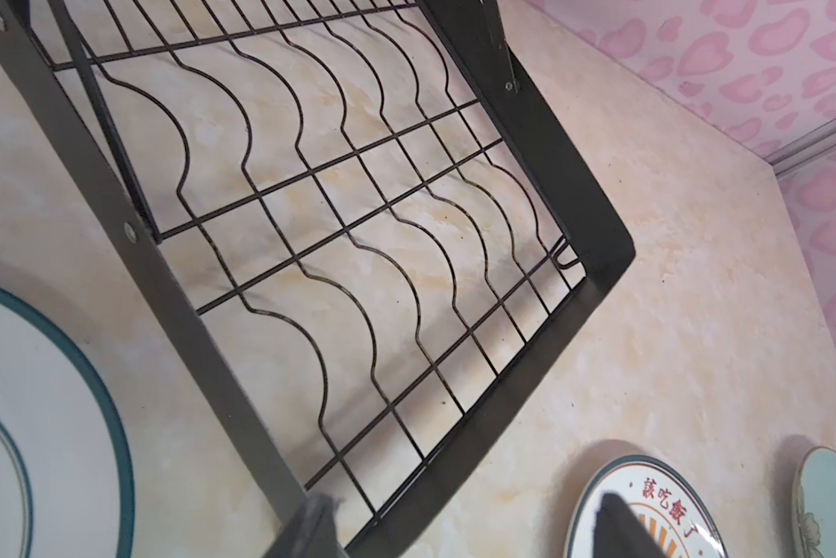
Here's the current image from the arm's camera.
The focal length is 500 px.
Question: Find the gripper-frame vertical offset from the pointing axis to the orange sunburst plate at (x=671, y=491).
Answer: Go 0.244 m down.

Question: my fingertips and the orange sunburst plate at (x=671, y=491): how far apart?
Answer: Around 0.352 m, I'd say.

